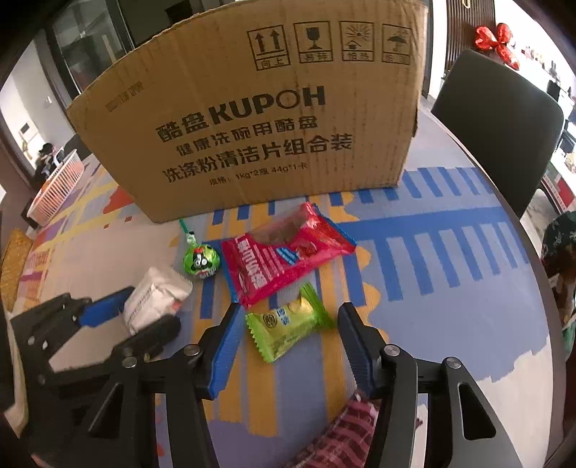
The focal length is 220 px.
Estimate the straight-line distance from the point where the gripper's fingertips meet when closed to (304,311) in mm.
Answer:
15

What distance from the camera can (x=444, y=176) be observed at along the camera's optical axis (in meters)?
0.17

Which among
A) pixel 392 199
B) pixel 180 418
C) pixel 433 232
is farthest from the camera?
pixel 392 199

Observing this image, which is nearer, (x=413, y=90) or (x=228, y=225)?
(x=413, y=90)

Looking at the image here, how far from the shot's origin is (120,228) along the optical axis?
20.7cm

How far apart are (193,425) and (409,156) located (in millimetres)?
249

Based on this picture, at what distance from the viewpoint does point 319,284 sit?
0.14 meters

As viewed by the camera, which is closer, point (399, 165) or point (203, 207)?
point (399, 165)

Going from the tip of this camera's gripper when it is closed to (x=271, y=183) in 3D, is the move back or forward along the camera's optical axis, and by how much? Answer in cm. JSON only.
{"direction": "forward", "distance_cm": 3.0}

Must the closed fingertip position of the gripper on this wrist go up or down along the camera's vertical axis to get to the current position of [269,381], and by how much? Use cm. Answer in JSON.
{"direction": "down", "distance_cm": 4.0}

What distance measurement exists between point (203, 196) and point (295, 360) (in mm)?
137

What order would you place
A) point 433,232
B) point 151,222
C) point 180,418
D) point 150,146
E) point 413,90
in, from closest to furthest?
point 180,418 < point 413,90 < point 150,146 < point 433,232 < point 151,222

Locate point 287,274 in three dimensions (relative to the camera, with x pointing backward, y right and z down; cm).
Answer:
(-12.8, -0.2, 1.6)

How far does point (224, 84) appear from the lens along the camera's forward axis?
88mm

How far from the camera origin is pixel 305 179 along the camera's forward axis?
0.515ft

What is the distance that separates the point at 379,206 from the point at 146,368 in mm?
176

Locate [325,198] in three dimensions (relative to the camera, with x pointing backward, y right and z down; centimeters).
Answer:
(-17.2, 2.7, -4.0)

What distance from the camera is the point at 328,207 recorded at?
0.551ft

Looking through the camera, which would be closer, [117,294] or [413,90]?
[413,90]

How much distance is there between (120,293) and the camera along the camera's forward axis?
0.13 m

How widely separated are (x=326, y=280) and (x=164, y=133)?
5.48 inches

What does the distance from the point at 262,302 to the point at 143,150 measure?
0.433 ft

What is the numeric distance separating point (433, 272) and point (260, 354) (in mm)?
123

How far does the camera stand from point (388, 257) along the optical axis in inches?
5.44

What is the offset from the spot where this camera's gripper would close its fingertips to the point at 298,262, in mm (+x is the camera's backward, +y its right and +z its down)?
(-1, 3, -28)

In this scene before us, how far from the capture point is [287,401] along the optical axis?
4.04 inches

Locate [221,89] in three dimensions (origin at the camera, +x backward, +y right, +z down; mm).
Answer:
(-90, -36, -83)
